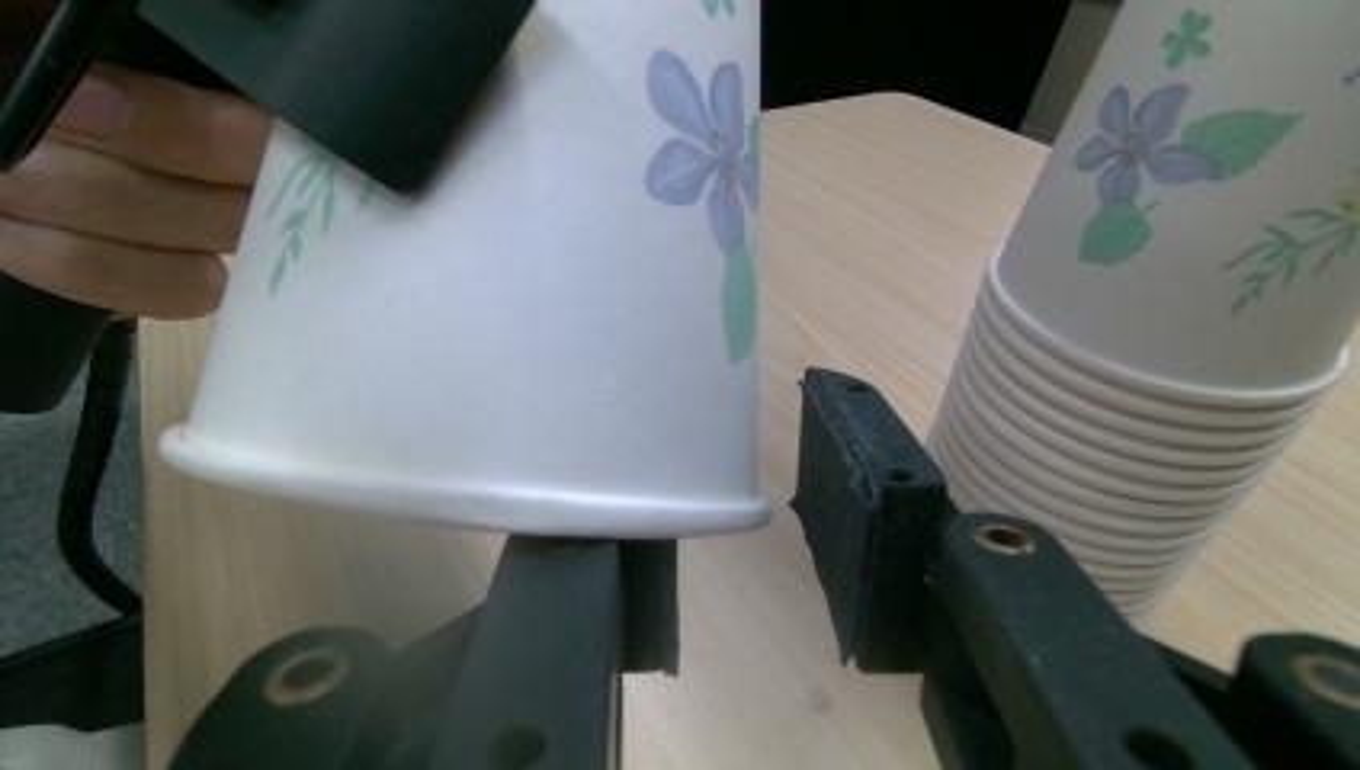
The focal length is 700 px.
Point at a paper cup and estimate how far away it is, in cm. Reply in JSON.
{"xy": [479, 370], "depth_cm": 6.7}
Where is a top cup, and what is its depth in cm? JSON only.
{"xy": [1178, 261], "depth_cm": 12.5}
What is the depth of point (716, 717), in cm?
18.2
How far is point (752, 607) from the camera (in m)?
0.21
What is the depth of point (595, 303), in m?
0.07
